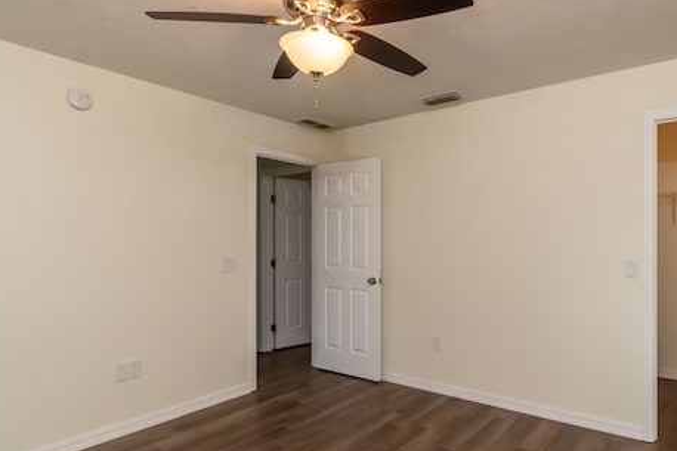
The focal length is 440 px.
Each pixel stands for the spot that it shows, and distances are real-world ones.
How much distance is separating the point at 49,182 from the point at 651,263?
380 centimetres

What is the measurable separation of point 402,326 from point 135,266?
223 centimetres

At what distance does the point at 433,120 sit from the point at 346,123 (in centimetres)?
91

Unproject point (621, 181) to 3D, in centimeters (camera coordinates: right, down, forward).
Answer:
(191, -30, 277)

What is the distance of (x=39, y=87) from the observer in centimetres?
285

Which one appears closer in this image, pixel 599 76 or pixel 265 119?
pixel 599 76

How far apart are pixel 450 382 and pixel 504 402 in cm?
49

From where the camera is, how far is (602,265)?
2.85 metres

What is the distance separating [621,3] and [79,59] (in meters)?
3.10

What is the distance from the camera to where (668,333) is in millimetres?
3826

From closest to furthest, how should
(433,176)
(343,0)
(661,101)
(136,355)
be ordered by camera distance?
(343,0) → (661,101) → (136,355) → (433,176)

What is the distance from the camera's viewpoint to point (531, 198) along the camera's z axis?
3.20m

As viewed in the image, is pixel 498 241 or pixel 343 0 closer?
pixel 343 0

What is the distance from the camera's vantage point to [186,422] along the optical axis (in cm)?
327

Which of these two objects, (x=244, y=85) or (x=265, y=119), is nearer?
(x=244, y=85)

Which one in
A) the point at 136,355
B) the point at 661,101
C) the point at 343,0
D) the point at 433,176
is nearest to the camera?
the point at 343,0

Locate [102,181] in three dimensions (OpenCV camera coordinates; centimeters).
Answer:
(-154, -29, 310)

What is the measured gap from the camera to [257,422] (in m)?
3.20

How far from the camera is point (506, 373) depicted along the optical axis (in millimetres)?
3279

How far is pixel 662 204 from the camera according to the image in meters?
3.93

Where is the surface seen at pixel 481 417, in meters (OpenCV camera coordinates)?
(1.06, 1.42, 3.11)

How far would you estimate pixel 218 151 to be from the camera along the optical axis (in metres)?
3.72

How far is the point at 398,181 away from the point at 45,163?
2.61 m
